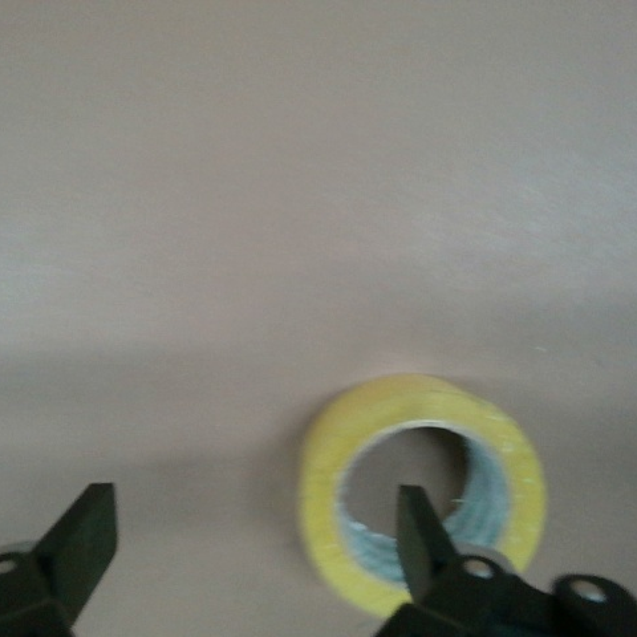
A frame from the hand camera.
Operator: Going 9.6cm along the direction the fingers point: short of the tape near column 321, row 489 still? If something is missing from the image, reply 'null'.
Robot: No
